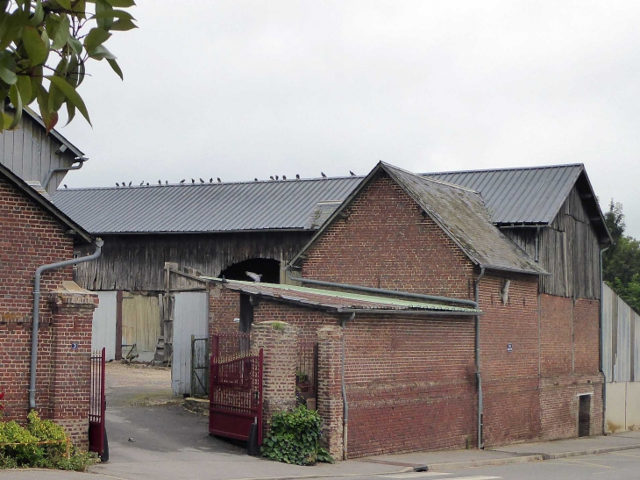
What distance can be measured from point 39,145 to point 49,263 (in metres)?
7.80

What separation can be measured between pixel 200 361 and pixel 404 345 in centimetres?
584

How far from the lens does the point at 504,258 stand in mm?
25750

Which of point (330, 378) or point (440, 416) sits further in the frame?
point (440, 416)

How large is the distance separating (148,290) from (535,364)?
55.7 feet

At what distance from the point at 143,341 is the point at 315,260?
43.4 feet

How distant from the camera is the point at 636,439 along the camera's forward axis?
31406mm

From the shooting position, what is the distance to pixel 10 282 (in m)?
15.5

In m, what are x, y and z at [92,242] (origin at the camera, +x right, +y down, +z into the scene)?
(-4.08, 0.05, 16.67)

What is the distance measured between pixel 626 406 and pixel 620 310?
11.9 feet

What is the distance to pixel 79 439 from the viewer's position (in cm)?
1583

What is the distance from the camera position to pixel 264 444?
60.5 ft

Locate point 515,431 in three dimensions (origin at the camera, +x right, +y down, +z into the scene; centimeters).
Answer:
(550, 537, 2608)

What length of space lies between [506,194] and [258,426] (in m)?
14.8

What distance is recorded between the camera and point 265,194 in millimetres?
40031

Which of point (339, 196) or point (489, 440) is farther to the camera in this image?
point (339, 196)

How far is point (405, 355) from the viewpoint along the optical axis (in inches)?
827

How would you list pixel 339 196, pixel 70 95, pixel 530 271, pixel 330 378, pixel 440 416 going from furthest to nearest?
pixel 339 196
pixel 530 271
pixel 440 416
pixel 330 378
pixel 70 95

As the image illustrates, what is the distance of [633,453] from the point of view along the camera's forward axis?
27.1 meters

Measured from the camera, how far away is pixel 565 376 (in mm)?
29641

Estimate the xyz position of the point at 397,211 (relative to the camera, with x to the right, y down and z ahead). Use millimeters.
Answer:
(2103, -760, 25172)

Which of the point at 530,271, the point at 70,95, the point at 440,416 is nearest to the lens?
the point at 70,95
